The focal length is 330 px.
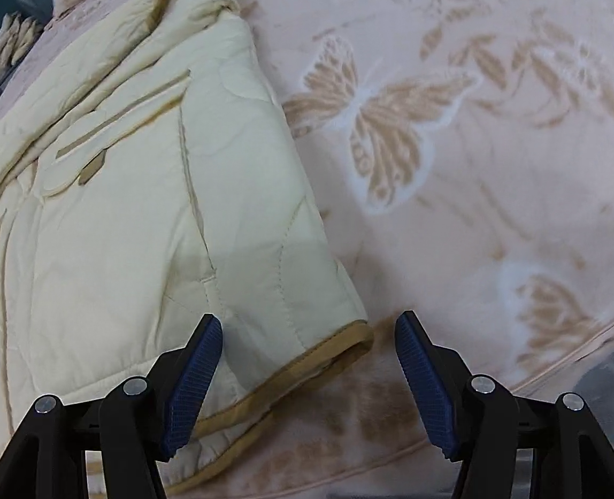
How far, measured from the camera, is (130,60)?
0.794 feet

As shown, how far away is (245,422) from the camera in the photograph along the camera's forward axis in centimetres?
12.1

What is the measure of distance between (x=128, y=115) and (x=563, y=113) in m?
0.285

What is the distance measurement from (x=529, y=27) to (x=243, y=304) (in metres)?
0.266

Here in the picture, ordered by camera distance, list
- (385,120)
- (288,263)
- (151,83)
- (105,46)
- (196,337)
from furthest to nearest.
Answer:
1. (105,46)
2. (151,83)
3. (385,120)
4. (288,263)
5. (196,337)

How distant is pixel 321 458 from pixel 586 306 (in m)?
0.132

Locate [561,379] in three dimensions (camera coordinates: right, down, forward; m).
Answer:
(0.104, 0.055, 0.099)

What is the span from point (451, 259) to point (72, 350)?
0.193 meters

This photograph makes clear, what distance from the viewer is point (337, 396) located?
4.94 inches

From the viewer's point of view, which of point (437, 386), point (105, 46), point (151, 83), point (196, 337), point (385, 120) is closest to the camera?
point (437, 386)

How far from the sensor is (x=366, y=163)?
0.155 metres

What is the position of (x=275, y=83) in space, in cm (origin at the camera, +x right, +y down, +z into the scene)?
(-2.2, -11.1, 20.2)

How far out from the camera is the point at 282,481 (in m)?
0.120

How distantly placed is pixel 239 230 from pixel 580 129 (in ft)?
0.605

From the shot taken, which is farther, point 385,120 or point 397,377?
point 385,120

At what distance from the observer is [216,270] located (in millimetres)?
132

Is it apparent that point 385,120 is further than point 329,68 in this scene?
No

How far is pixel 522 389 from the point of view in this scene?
104mm

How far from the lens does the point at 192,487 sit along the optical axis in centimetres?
12.9

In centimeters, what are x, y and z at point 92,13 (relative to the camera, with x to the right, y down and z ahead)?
(-59.8, -64.6, 59.5)

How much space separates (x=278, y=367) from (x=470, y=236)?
0.093 metres

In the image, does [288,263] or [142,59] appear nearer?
[288,263]

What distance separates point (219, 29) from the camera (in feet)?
0.727
